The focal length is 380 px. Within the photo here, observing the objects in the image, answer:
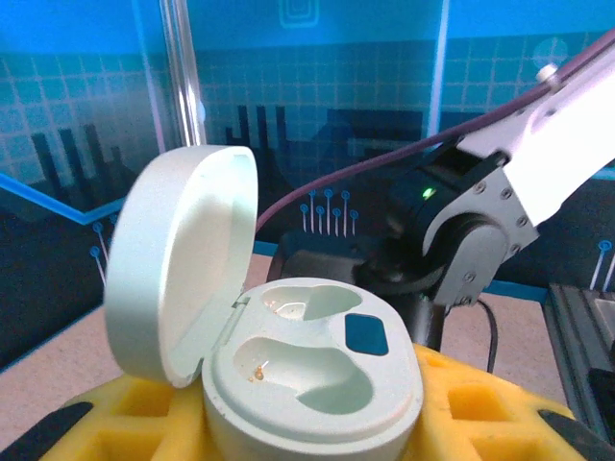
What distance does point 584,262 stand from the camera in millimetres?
623

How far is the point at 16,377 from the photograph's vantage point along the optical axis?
503mm

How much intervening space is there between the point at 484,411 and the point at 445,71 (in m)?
0.63

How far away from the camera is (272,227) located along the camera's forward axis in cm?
85.2

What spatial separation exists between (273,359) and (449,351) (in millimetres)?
516

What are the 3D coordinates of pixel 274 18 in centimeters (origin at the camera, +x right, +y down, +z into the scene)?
(-5.9, -38.0, 66.7)

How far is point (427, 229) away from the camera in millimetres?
207

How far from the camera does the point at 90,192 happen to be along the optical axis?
0.63 metres

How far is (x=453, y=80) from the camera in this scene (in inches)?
23.50

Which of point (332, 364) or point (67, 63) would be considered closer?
point (332, 364)

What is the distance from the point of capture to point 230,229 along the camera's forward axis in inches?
3.69

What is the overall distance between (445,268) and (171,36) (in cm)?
74.0

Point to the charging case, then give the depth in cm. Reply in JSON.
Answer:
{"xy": [305, 409], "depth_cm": 5.4}

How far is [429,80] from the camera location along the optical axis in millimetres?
610

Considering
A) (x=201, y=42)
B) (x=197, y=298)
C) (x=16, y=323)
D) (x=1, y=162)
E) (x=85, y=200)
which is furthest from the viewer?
(x=201, y=42)

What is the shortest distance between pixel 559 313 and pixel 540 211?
473 mm

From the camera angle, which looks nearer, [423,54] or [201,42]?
[423,54]

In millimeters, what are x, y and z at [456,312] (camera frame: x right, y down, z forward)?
(240, 133, 599)
